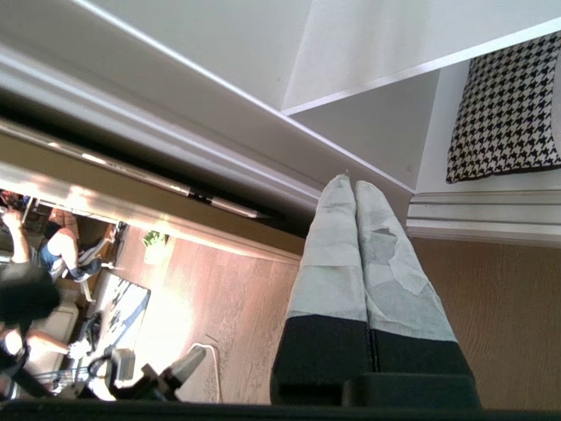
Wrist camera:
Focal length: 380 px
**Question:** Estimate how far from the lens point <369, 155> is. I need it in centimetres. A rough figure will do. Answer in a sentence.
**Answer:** The distance from the camera to point <369, 155> is 87cm.

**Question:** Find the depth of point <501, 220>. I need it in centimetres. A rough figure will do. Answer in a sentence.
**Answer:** Along the camera's viewing axis, point <501, 220> is 76cm out.

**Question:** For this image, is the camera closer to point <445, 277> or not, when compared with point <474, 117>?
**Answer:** No

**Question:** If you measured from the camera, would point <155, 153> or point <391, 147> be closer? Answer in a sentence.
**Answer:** Of point <391, 147> and point <155, 153>, the one nearer the lens is point <155, 153>.

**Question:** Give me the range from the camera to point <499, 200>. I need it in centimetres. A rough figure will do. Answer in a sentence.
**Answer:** The camera sees point <499, 200> at a depth of 77cm.

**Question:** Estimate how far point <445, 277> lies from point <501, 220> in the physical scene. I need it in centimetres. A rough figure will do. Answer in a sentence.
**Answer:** Point <445, 277> lies at a distance from point <501, 220> of about 21cm.

